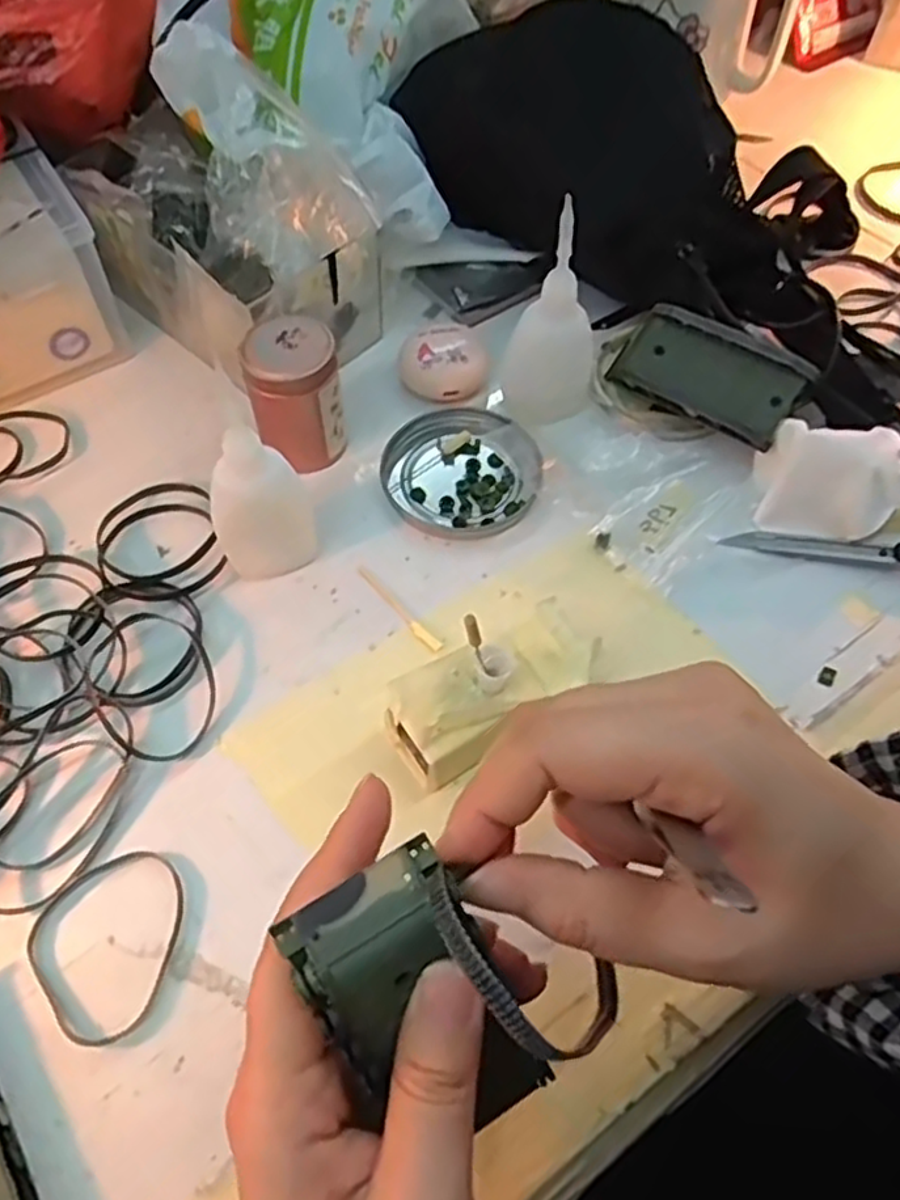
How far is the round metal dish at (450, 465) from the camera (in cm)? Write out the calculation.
Opposite edges: (379, 473), (542, 473)
Physical span ≈ 8.2 cm
Span in pixels = 542 - 379 = 163 px
Focal length ≈ 810 px
Distance from the camera = focal length × physical span / span in pixels = 810 × 8.2 / 163 = 40.7 cm
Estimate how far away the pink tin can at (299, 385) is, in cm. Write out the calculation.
Opposite edges: (284, 315), (301, 473)
Physical span ≈ 7.8 cm
Span in pixels = √((301 - 284)² + (473 - 315)²) = 159 px
Distance from the camera = focal length × physical span / span in pixels = 810 × 7.8 / 159 = 39.7 cm
